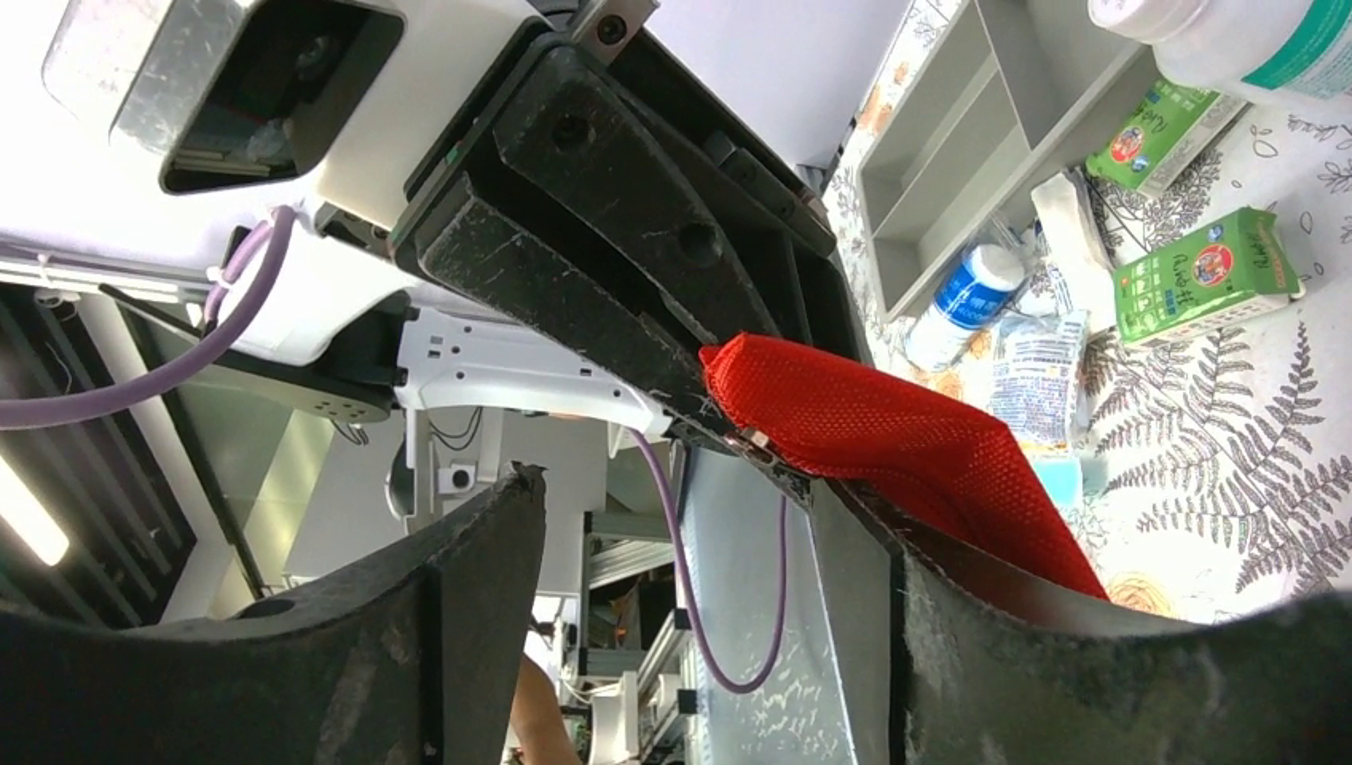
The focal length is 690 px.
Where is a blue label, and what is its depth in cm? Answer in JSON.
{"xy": [970, 302], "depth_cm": 37.8}
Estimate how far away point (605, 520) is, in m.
2.626
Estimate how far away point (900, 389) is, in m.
0.111
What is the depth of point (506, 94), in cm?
13.3
